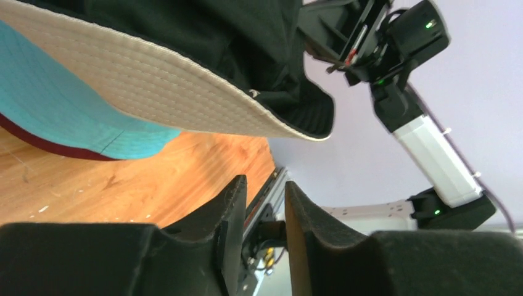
Query: right of the claw: the brim at (51, 104)? Yes or no?
Result: No.
Query: How far must the jaws travel forward to reach the level of the brim at (51, 104)? Reply in plain English.
Result: 2.2 inches more.
